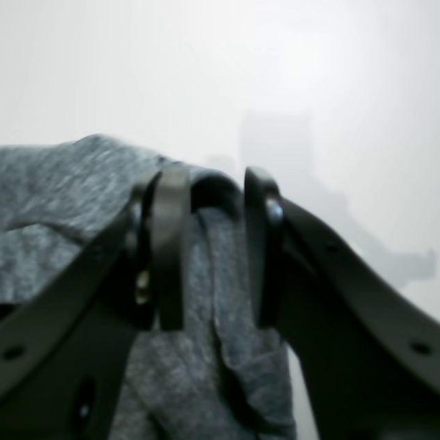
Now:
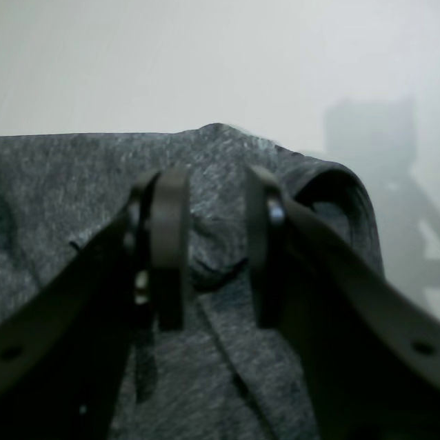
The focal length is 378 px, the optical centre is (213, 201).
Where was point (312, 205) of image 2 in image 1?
[199, 210]
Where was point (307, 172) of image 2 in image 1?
[189, 178]
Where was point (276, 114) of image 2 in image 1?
[159, 123]
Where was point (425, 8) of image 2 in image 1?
[290, 28]
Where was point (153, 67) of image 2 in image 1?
[29, 75]
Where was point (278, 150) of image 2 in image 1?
[160, 159]
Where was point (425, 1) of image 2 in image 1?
[289, 21]
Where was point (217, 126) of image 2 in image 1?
[97, 137]
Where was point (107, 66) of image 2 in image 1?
out of view
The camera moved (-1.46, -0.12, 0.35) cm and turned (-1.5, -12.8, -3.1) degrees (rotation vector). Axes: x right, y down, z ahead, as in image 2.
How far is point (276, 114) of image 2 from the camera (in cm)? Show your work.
In image 1: (159, 123)
Lens distortion: small
Corrected for the turn = (159, 123) rotated by (1.5, 12.8, 3.1) degrees = (248, 113)
Shift in x = 248 − 276 = -28 px
Pixels from centre = 248 − 213 = 35 px
Depth = (focal length × move right − pixels from centre × move ahead) / shift = (378 × (-1.46) − 35 × 0.35) / (-28) = (-551.88 − 12.25) / (-28) = -564.13 / (-28) = 20.1 cm
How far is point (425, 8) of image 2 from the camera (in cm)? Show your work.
In image 1: (290, 28)
Lens distortion: small
Corrected for the turn = (290, 28) rotated by (1.5, 12.8, 3.1) degrees = (396, 9)
Shift in x = 396 − 425 = -29 px
Pixels from centre = 396 − 213 = 183 px
Depth = (focal length × move right − pixels from centre × move ahead) / shift = (378 × (-1.46) − 183 × 0.35) / (-29) = (-551.88 − 64.05) / (-29) = -615.93 / (-29) = 21.2 cm
